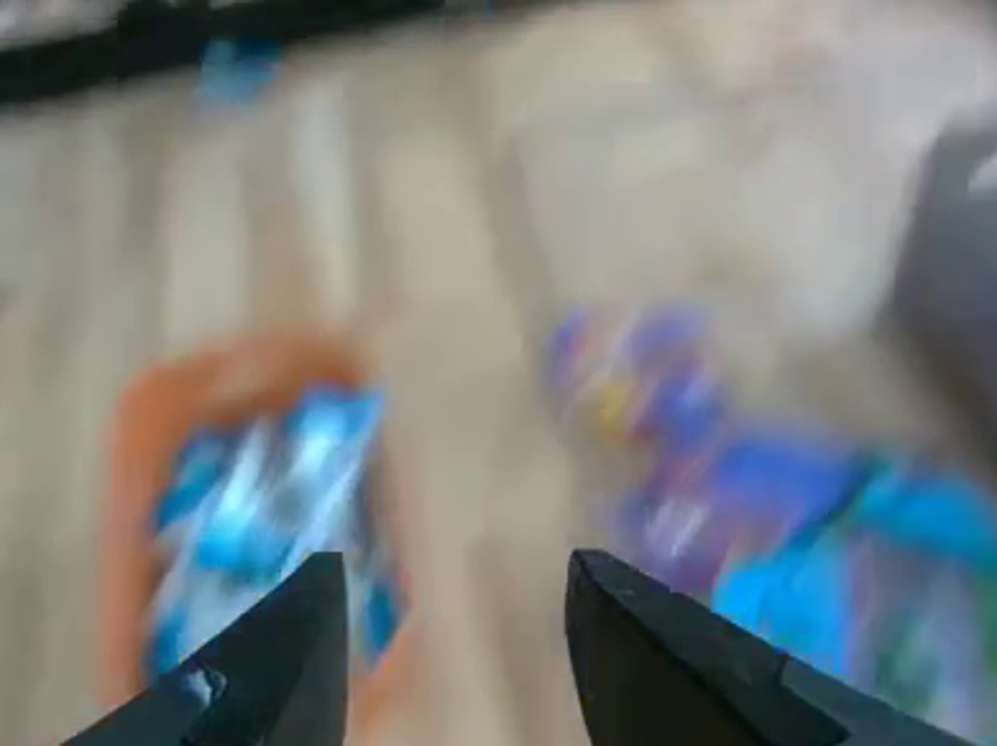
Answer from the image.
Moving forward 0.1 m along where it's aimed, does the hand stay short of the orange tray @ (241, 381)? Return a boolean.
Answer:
True
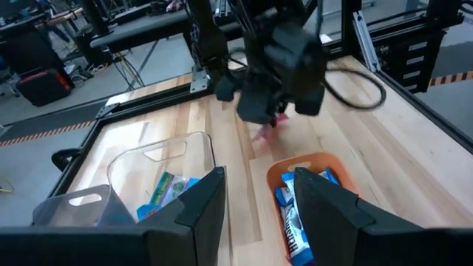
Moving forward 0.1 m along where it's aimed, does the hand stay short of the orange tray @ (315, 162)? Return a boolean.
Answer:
True
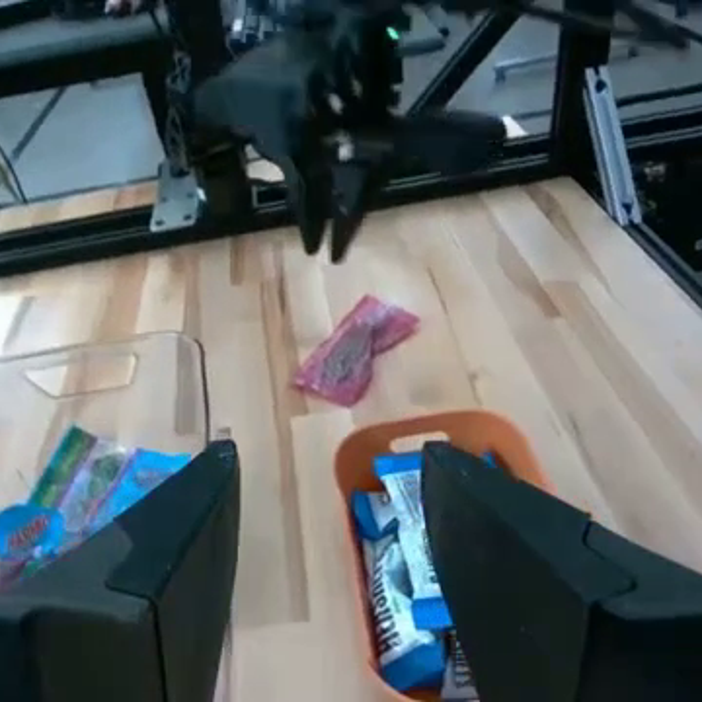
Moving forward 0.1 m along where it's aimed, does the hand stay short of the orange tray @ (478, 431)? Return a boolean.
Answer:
True
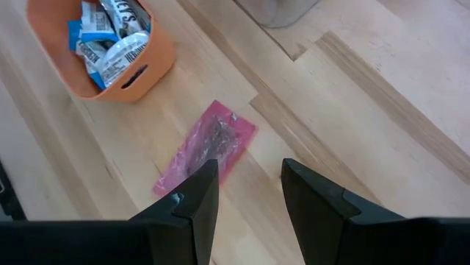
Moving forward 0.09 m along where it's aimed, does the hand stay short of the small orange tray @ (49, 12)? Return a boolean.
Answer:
True
